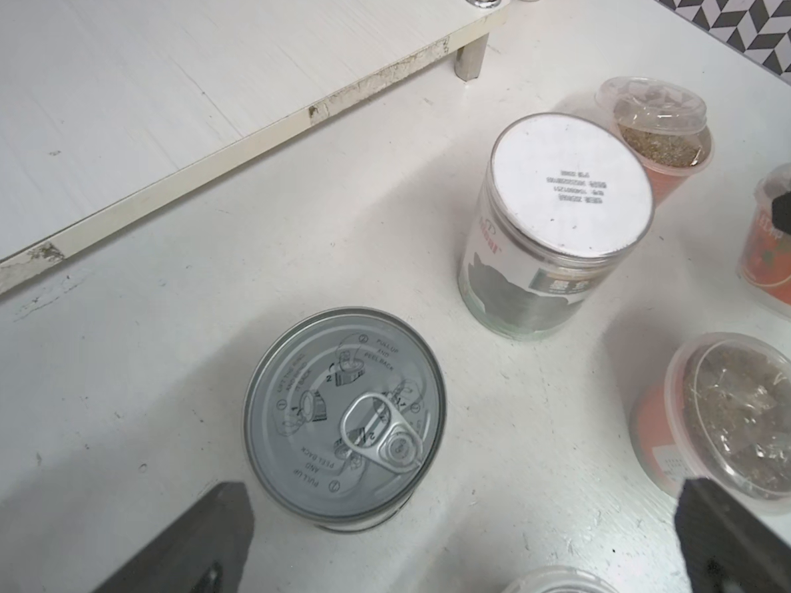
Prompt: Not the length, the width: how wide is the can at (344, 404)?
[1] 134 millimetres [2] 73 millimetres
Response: [2]

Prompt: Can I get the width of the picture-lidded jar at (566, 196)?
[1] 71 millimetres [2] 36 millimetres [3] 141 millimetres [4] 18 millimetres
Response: [1]

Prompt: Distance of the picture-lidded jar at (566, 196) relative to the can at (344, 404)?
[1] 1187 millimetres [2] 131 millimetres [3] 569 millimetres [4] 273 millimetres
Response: [2]

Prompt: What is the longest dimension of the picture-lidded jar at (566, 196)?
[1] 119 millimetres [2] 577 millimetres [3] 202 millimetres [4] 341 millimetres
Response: [1]

